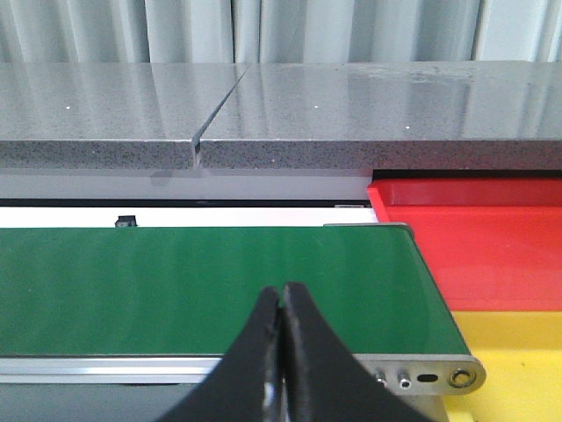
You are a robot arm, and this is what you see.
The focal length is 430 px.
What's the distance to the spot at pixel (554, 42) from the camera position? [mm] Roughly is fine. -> 1030
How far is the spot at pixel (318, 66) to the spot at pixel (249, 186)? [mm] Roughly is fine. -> 565
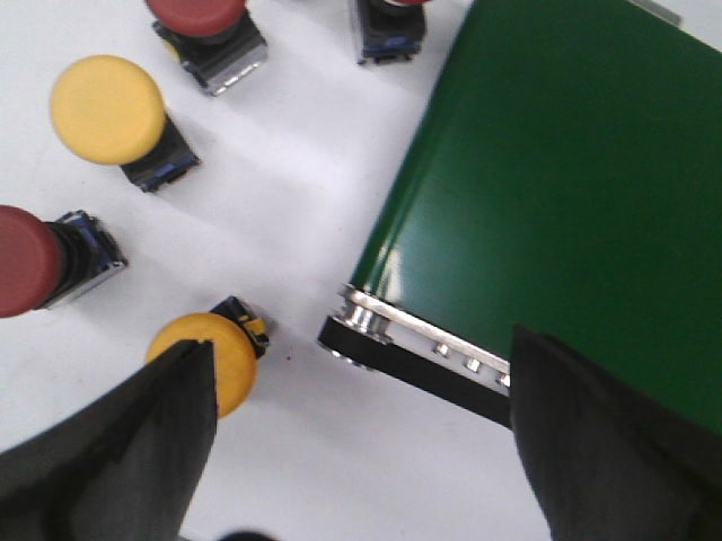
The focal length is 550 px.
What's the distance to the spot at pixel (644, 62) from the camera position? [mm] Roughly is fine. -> 224
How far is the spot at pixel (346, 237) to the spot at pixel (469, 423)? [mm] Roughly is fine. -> 115
